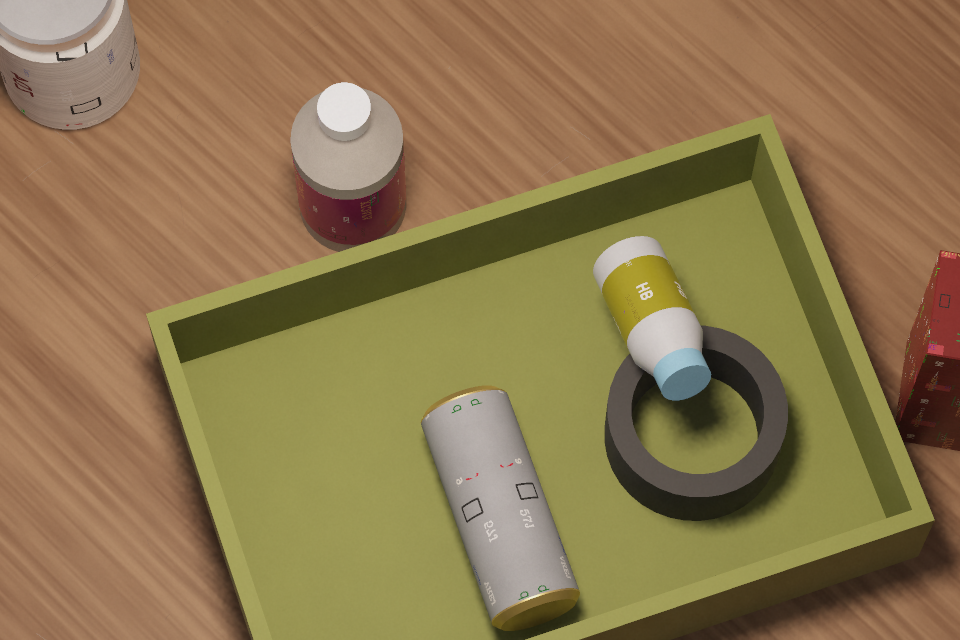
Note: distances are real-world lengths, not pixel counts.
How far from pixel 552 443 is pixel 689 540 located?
9.8 cm

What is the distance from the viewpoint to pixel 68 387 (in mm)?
1989

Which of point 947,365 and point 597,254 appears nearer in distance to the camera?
point 947,365

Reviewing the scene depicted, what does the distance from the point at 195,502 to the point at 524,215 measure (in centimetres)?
25.4

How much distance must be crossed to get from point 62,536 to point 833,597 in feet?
1.467

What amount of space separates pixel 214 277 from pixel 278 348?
0.060 meters

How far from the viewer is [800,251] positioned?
6.424ft

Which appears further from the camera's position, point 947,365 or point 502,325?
point 502,325

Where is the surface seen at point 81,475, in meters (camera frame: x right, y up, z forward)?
(-0.232, -0.091, 1.971)

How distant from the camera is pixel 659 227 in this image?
2020 millimetres

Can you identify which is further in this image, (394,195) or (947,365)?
(394,195)

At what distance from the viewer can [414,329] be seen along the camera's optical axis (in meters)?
1.998

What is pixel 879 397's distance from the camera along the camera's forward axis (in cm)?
190.8

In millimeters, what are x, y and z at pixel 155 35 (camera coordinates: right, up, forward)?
(-198, 174, 2065)

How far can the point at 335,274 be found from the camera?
1941 millimetres

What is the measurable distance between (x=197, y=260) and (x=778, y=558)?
0.399m

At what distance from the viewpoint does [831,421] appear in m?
1.979

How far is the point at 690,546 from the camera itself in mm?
1954

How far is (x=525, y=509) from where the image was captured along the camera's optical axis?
190.8 cm

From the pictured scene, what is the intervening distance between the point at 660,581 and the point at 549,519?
0.080 metres

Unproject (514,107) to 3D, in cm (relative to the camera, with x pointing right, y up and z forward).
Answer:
(2.1, 12.9, 204.9)
